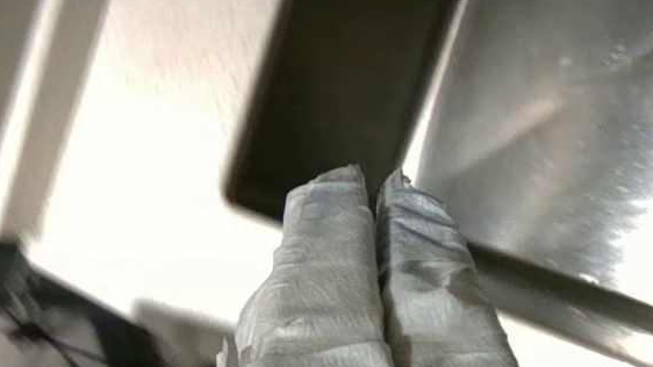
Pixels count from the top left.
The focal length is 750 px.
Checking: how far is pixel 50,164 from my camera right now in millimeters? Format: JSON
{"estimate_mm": 543}
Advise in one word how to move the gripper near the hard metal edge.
Slowly
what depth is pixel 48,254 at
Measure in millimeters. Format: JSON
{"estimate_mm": 549}
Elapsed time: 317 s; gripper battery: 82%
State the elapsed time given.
317 s
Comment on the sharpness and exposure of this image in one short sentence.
The image is blurry, with overexposed bright patches on the left.
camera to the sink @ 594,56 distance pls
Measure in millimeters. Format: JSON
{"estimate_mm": 604}
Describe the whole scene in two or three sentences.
Two gripper fingers wrapped in wrinkled, greyish-white material reach in from the bottom of the view. Beyond them is a dark, rectangular area between a bright, pale surface on the left and a shiny, silvery metal surface on the right. Some dark, blurry items sit in the lower left corner.
